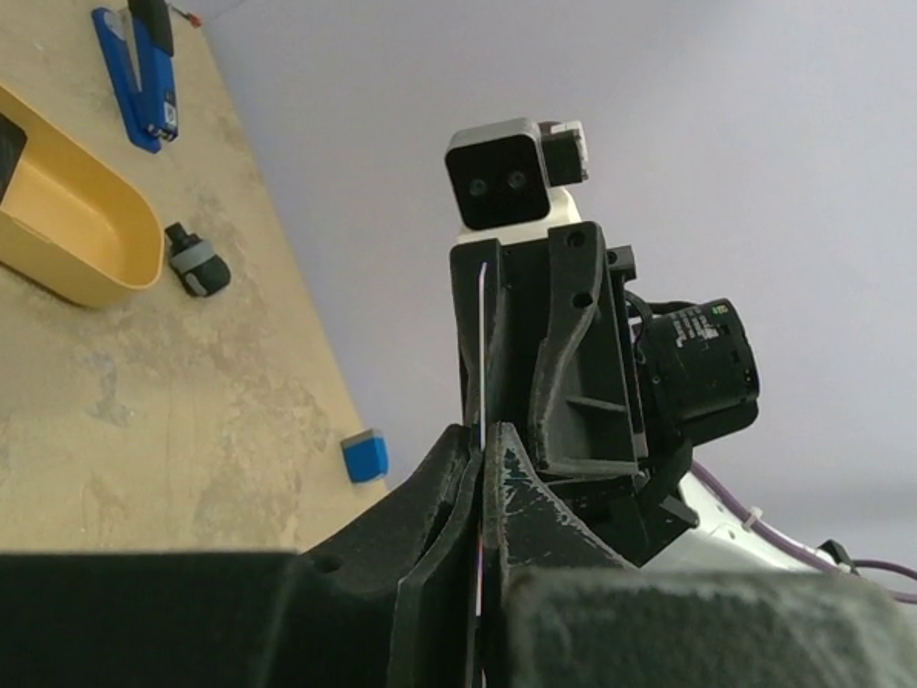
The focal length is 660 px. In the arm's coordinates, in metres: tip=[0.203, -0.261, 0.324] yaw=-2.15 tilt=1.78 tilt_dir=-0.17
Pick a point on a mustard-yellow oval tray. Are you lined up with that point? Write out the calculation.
Mustard-yellow oval tray: at (99, 272)
Where the gripper would land if it went straight down: left of the picture
Gap right in the picture ≈ -0.079 m, ignoring height (the point only appears right of the landing spot because of the viewpoint)
Gap up in the picture ≈ 0.295 m
Picture right, in the arm's axes = (cos(yaw), sin(yaw)) = (cos(-2.15), sin(-2.15)) = (-0.547, -0.837)
Picture up, in the arm's axes = (-sin(yaw), cos(yaw)) = (0.837, -0.547)
Move = gap right × picture right + gap up × picture up = -0.079 × (-0.547, -0.837) + 0.295 × (0.837, -0.547) = (0.290, -0.095) m
Target = tip + move = (0.203, -0.261) + (0.290, -0.095) = (0.493, -0.356) m
Distance to move = √(0.290² + (-0.095)²) = 0.305 m
Lined up (within 0.02 m)? 0.305 ≥ 0.02, so no
